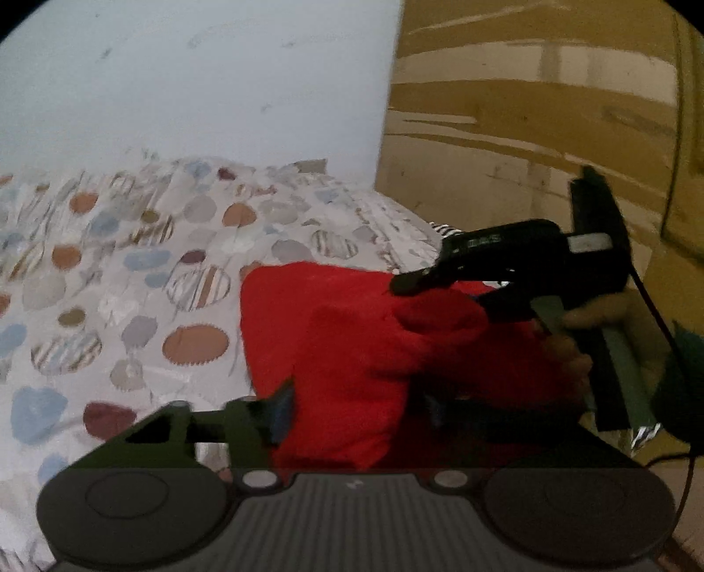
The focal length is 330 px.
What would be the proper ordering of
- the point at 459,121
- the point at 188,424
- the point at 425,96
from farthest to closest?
the point at 425,96
the point at 459,121
the point at 188,424

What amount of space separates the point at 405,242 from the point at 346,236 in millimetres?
110

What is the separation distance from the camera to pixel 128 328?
0.279 m

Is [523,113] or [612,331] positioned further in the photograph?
[523,113]

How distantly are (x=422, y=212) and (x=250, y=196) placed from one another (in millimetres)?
921

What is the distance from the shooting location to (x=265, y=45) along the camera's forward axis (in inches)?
41.85

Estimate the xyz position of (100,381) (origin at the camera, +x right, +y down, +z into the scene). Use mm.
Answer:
(-210, 63, 204)

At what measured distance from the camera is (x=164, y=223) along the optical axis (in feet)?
1.515

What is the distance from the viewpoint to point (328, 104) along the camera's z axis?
133.0cm

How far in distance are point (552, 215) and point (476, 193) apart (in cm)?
32.2

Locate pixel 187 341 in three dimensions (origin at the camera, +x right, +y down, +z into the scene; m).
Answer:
(-0.159, 0.035, 0.280)

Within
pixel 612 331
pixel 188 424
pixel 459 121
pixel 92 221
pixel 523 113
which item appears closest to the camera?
pixel 188 424

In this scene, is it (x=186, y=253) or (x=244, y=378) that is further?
(x=186, y=253)

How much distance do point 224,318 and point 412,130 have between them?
132.8cm

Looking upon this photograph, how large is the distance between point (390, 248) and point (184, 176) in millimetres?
422

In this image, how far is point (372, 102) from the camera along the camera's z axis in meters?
1.412

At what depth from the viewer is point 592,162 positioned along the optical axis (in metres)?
0.648

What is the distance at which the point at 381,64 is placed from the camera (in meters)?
1.322

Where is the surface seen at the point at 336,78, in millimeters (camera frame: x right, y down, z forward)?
(-91, -1074, 1279)

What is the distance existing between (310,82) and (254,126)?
335 millimetres

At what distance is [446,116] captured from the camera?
111.1cm

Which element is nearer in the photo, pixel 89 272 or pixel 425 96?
pixel 89 272

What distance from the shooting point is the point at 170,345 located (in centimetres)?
27.0
